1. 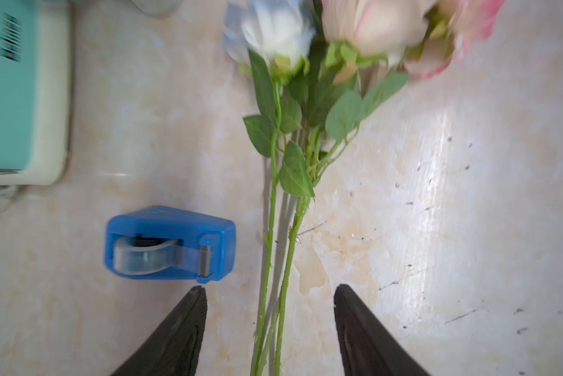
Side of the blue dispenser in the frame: left.
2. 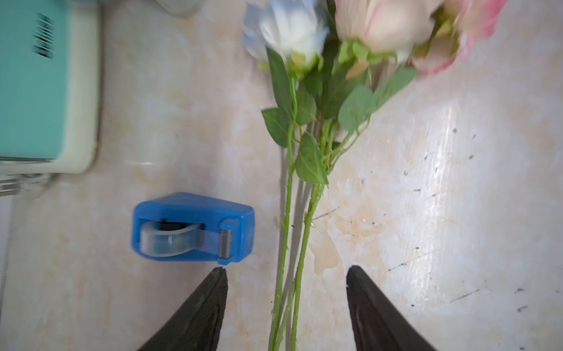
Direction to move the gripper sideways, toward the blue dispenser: left.
